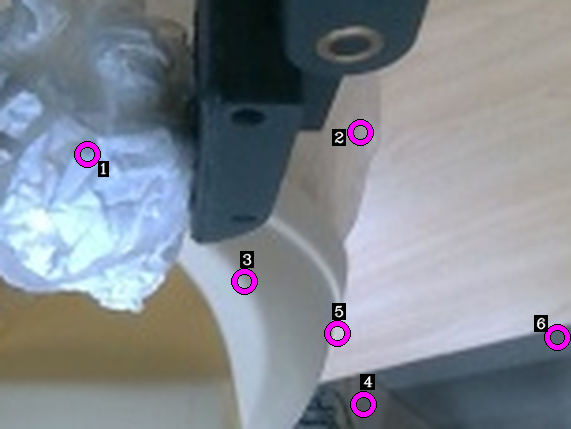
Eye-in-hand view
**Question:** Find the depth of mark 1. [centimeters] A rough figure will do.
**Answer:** 9 cm

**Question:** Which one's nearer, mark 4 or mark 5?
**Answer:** mark 5

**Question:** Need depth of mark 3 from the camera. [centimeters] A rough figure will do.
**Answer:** 20 cm

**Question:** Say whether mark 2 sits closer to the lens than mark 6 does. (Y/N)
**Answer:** Y

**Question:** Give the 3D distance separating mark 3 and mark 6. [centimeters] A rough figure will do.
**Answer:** 163 cm

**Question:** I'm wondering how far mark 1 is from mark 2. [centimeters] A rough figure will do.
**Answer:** 18 cm

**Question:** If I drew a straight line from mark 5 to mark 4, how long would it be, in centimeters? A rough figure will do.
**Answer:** 138 cm

